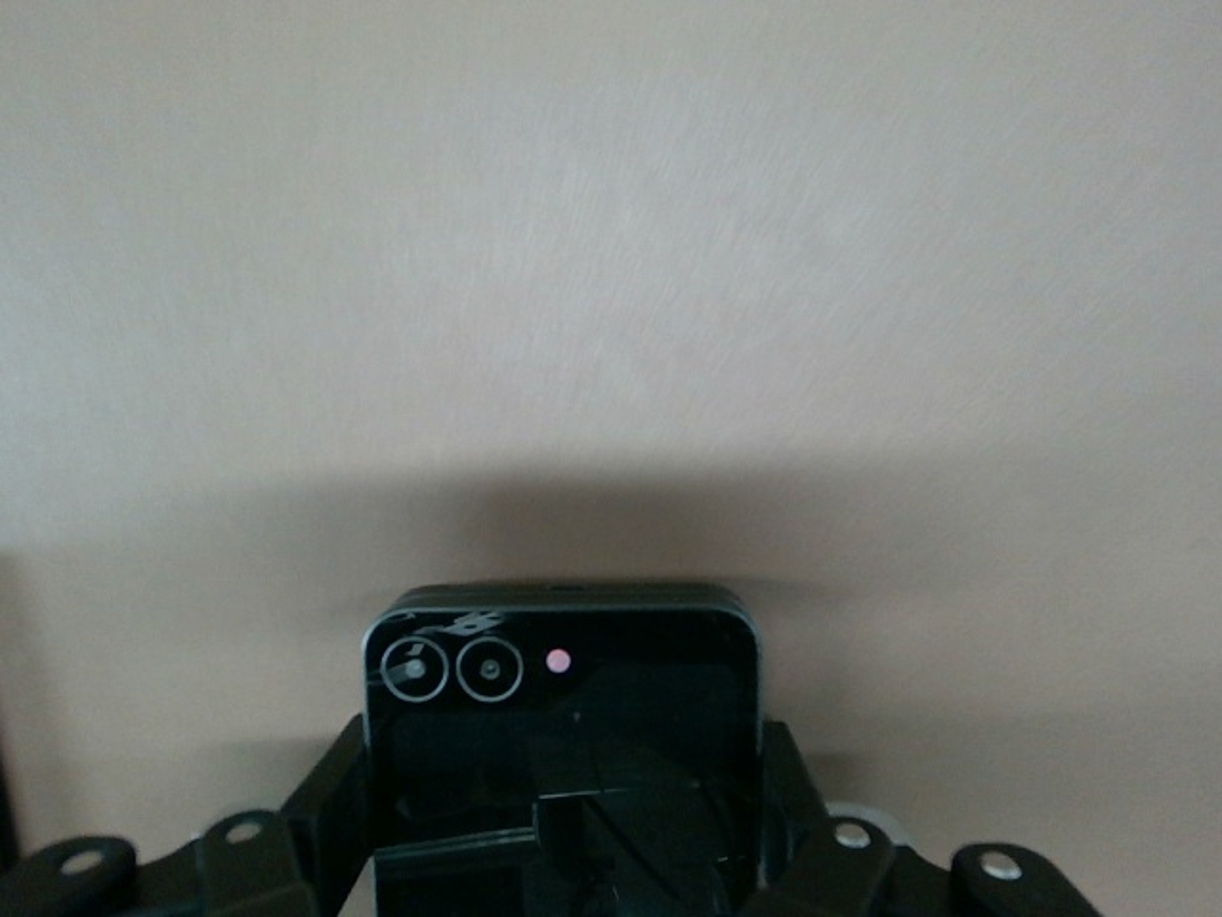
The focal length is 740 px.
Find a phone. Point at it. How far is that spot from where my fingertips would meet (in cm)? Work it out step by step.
Where the fingertips would meet: at (570, 746), depth ≈ 16.4 cm
Phone: at (562, 734), depth ≈ 13.0 cm
Ahead = object depth - fingertip depth = 13.0 - 16.4 = -3.4 cm
Right of the fingertips ≈ 0.1 cm
Down from the fingertips ≈ -1.5 cm
Straight-line distance = √(ahead² + right² + down²) = √((-3.4)² + 0.1² + (-1.5)²) = 3.7 cm
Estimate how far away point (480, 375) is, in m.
0.148
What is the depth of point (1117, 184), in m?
0.141
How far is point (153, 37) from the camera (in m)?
0.143
